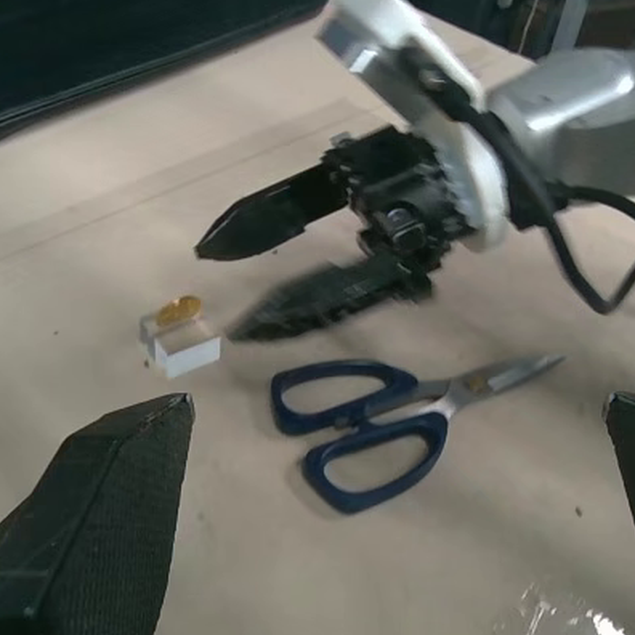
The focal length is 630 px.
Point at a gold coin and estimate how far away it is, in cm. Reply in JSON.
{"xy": [178, 311], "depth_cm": 32.4}
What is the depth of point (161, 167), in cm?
43.5
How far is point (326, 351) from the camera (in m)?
0.341
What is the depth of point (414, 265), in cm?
25.1
